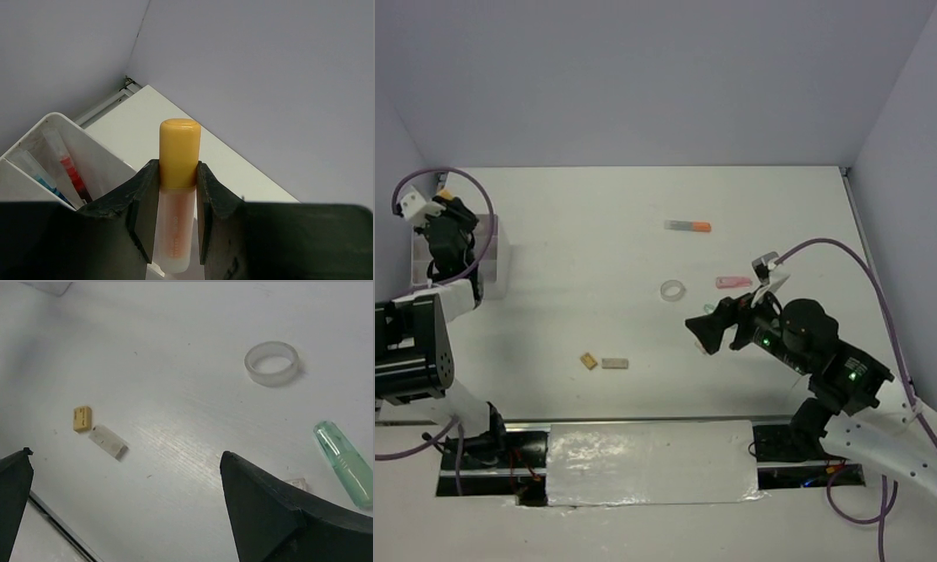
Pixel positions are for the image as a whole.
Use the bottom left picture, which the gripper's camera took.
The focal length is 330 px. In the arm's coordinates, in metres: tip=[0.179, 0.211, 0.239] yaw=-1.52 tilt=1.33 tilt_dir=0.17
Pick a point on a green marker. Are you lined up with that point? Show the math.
Green marker: pixel (349, 463)
Where the gripper would land, going straight down: (229, 520)
Offset right in the picture ~ 0.115 m
Offset up in the picture ~ 0.041 m
Picture right, in the arm's axes = (cos(yaw), sin(yaw)) = (cos(-1.52), sin(-1.52)) = (0.051, -0.999)
Picture up, in the arm's axes = (-sin(yaw), cos(yaw)) = (0.999, 0.051)
Move = offset right * picture right + offset up * picture up = 0.115 * (0.051, -0.999) + 0.041 * (0.999, 0.051) = (0.047, -0.113) m
New position = tip + move = (0.179, 0.211) + (0.047, -0.113) = (0.226, 0.098) m
Distance to move = sqrt(0.047**2 + (-0.113)**2) = 0.122 m
Lined up (within 0.02 m)? 0.122 >= 0.02, so no
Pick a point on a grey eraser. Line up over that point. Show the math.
Grey eraser: pixel (109, 441)
Where the gripper would land, going straight down: (229, 520)
Offset right in the picture ~ -0.137 m
Offset up in the picture ~ 0.101 m
Picture right, in the arm's axes = (cos(yaw), sin(yaw)) = (cos(-1.52), sin(-1.52)) = (0.051, -0.999)
Picture up, in the arm's axes = (-sin(yaw), cos(yaw)) = (0.999, 0.051)
Move = offset right * picture right + offset up * picture up = -0.137 * (0.051, -0.999) + 0.101 * (0.999, 0.051) = (0.094, 0.142) m
New position = tip + move = (0.179, 0.211) + (0.094, 0.142) = (0.273, 0.353) m
Distance to move = sqrt(0.094**2 + 0.142**2) = 0.170 m
Lined up to begin with (within 0.02 m)? 0.170 >= 0.02, so no
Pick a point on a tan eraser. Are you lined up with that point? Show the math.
Tan eraser: pixel (83, 419)
Where the gripper would land, going straight down: (229, 520)
Offset right in the picture ~ -0.178 m
Offset up in the picture ~ 0.140 m
Picture right, in the arm's axes = (cos(yaw), sin(yaw)) = (cos(-1.52), sin(-1.52)) = (0.051, -0.999)
Picture up, in the arm's axes = (-sin(yaw), cos(yaw)) = (0.999, 0.051)
Move = offset right * picture right + offset up * picture up = -0.178 * (0.051, -0.999) + 0.140 * (0.999, 0.051) = (0.131, 0.185) m
New position = tip + move = (0.179, 0.211) + (0.131, 0.185) = (0.310, 0.396) m
Distance to move = sqrt(0.131**2 + 0.185**2) = 0.227 m
Lined up (within 0.02 m)? 0.227 >= 0.02, so no
